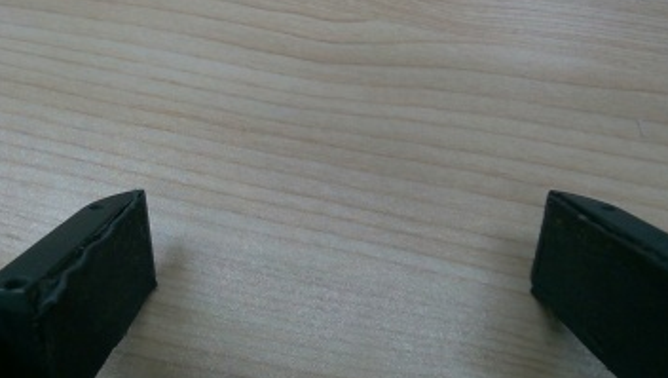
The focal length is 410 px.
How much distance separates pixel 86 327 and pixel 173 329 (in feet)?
0.10

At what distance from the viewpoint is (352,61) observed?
12.8 centimetres

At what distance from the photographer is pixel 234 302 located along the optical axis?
0.310 feet

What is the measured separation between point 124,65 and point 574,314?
13.3 cm

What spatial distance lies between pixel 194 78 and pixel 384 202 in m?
0.07

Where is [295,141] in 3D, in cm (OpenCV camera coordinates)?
(-1.1, -1.3, 11.4)

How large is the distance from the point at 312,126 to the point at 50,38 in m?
0.09

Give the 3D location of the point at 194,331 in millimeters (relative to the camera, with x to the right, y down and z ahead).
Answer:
(-31, 32, 91)

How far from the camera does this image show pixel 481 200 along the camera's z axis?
109 mm

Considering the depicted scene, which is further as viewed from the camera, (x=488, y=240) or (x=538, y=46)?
(x=538, y=46)

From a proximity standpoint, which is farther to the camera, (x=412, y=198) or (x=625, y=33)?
(x=625, y=33)

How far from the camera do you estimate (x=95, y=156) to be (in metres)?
0.11

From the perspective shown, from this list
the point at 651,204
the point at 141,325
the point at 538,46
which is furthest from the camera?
the point at 538,46

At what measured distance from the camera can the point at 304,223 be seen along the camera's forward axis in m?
0.10

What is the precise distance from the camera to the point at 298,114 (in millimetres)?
118

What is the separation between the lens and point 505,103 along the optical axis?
124mm

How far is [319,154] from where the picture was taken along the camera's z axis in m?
0.11

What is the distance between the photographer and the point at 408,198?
4.28 inches

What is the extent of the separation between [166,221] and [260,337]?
0.123 feet

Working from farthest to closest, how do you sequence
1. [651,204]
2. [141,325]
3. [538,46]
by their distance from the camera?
[538,46] → [651,204] → [141,325]

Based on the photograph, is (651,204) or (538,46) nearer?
(651,204)

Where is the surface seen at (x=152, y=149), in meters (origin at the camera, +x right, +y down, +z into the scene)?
(-0.050, -0.011, 0.111)

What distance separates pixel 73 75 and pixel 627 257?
144mm
